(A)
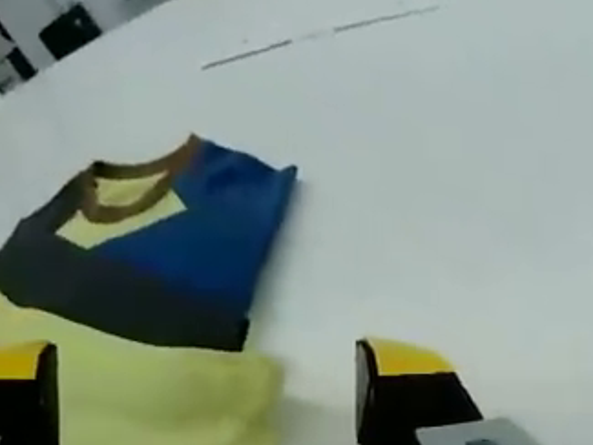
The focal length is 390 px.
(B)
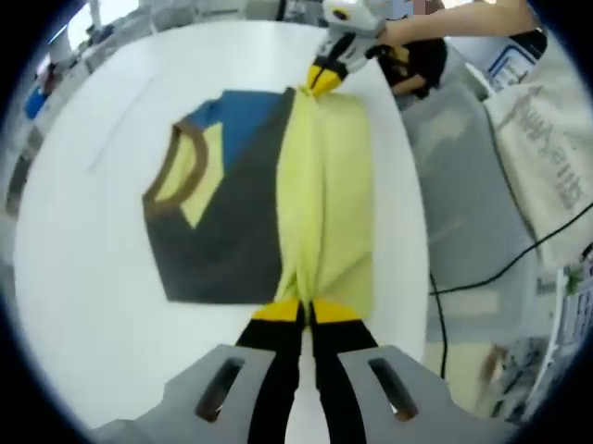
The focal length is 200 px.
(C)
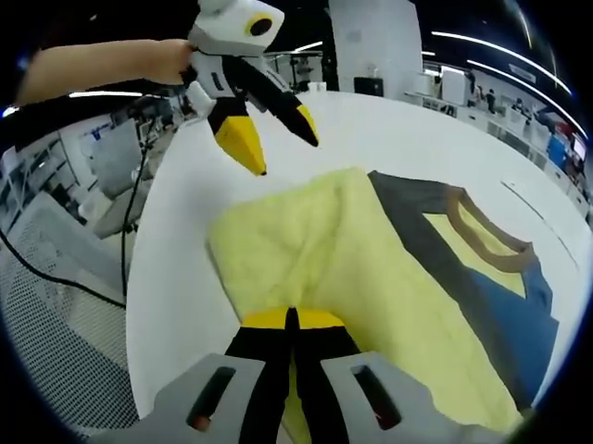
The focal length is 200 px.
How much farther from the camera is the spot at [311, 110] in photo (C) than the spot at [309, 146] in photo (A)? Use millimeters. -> 345 millimetres
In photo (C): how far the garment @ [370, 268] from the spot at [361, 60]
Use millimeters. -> approximately 3089 millimetres
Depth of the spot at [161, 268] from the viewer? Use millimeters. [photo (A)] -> approximately 222 millimetres
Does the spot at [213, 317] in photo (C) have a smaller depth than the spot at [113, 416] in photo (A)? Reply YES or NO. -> YES
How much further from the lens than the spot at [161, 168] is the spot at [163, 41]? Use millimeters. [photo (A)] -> approximately 323 millimetres
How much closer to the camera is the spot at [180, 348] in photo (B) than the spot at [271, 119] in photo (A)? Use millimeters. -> 160 millimetres
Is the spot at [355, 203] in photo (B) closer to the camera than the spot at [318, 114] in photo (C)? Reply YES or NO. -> YES
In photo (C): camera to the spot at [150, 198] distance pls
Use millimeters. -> approximately 283 millimetres
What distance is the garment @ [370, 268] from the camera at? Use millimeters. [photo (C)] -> approximately 100 millimetres
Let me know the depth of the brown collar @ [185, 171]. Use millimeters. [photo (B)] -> approximately 211 millimetres
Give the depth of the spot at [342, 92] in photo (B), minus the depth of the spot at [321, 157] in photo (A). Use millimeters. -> 70 millimetres
